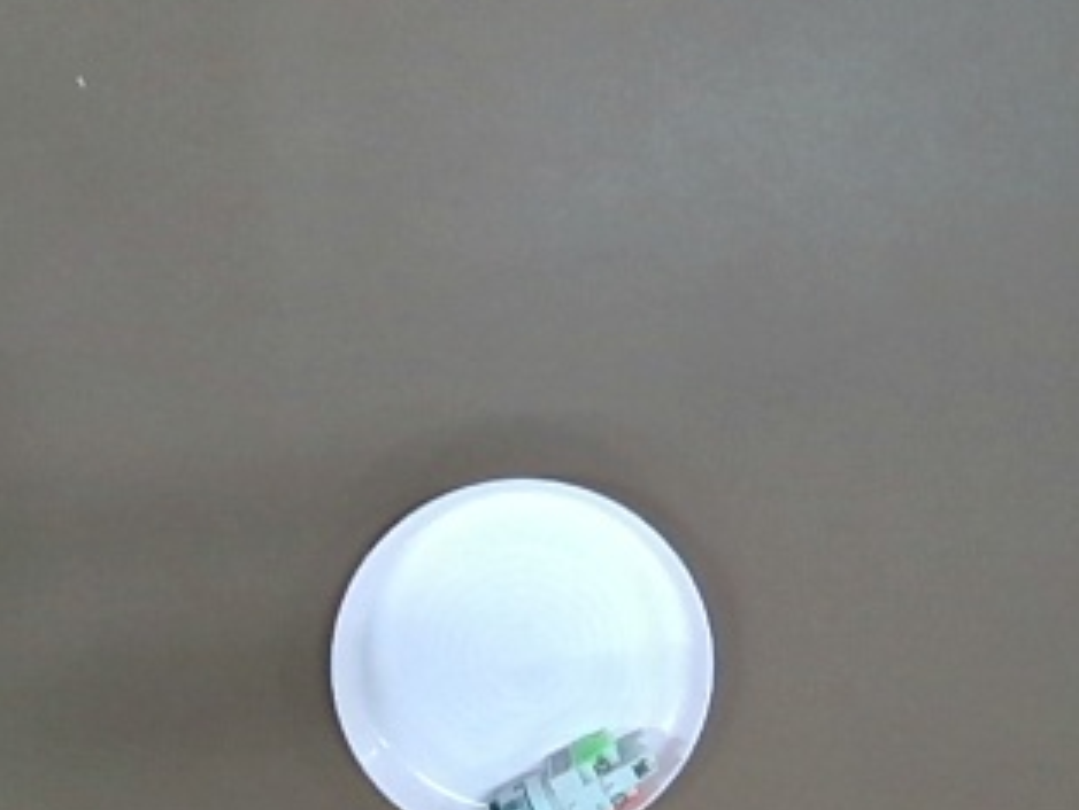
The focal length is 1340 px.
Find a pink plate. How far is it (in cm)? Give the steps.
Location: (470, 632)
Opposite edges: (332, 665), (715, 665)
Size in pixels = 715 - 332 = 383 px
Actual size: about 18.7 cm
Depth = focal length * actual size / size in pixels = 1340 * 18.7 / 383 = 65.4 cm
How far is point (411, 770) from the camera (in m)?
0.66
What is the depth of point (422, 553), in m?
0.65
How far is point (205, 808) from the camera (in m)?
0.67
